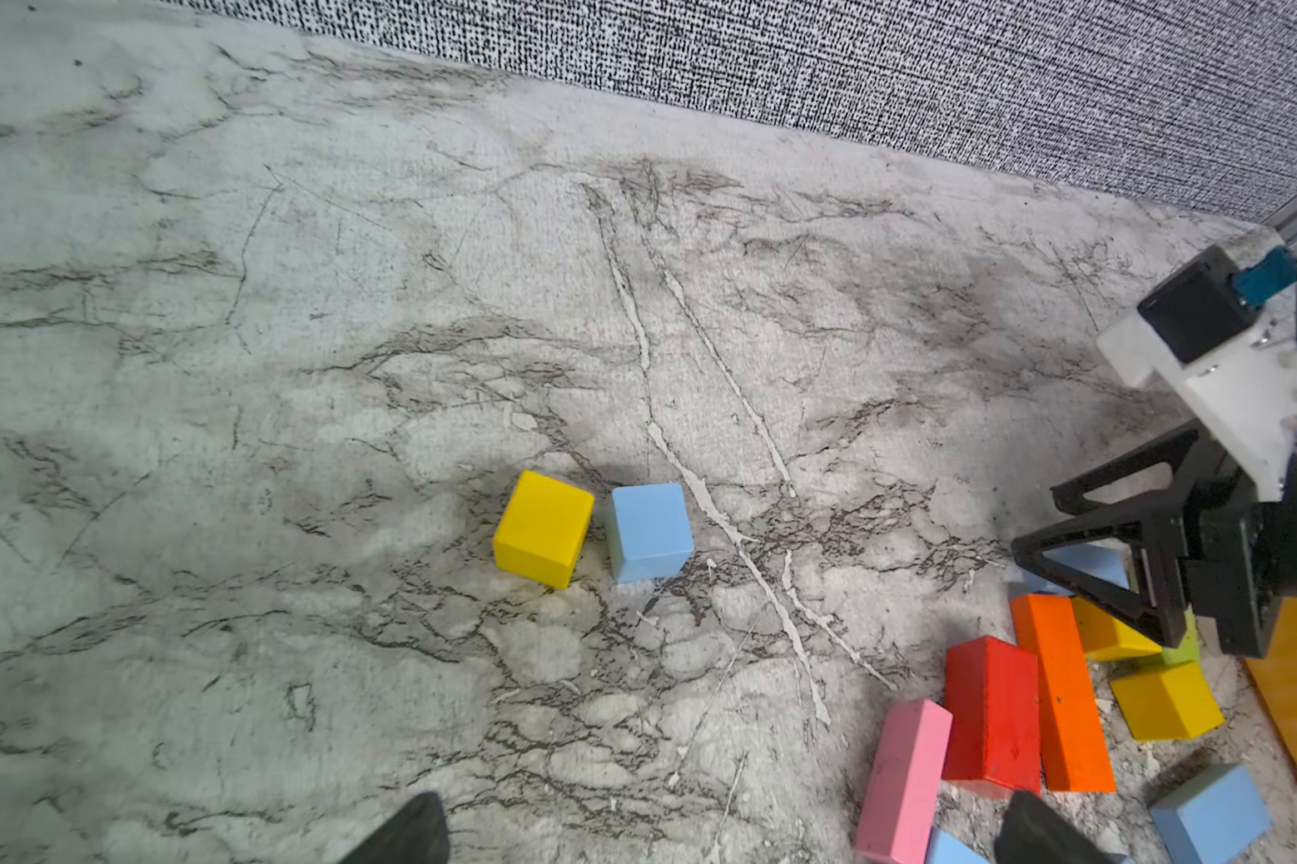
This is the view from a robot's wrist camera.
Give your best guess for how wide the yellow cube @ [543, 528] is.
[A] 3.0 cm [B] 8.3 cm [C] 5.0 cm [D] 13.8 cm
A
